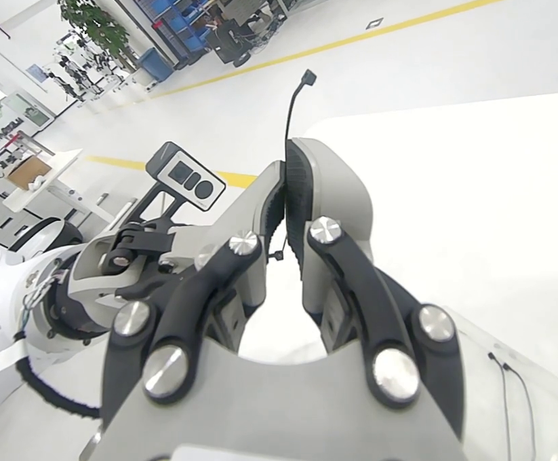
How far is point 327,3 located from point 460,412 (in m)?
3.97

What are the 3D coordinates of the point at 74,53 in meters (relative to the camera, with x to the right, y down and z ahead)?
(-3.941, -3.378, 5.207)

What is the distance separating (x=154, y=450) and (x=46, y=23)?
302.05 inches

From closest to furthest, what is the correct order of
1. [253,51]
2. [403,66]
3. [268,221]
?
[268,221] → [403,66] → [253,51]

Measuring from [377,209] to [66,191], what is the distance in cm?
272.3

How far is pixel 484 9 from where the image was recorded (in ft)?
4.97

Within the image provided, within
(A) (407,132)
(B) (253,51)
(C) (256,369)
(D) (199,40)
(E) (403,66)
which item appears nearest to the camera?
(C) (256,369)

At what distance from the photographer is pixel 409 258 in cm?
35.9

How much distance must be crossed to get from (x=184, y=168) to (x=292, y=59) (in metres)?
2.82

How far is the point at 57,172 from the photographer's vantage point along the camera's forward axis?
2191 millimetres

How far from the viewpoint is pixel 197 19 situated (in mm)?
3841

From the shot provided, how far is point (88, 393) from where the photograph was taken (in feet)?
5.34

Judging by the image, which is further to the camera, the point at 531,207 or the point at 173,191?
the point at 531,207

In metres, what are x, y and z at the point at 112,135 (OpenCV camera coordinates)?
(-2.434, -1.401, 4.213)

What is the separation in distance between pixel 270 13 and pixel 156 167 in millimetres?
4215

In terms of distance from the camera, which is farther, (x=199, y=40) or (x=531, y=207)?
(x=199, y=40)

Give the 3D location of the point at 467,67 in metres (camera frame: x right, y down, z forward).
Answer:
(0.965, -0.827, 1.369)

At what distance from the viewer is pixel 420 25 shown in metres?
1.78

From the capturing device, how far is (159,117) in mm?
3691

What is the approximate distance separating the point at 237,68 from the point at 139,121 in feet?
5.58

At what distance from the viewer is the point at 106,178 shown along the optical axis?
329.4cm

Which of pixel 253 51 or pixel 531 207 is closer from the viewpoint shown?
pixel 531 207

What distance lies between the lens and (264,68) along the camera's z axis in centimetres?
284.6
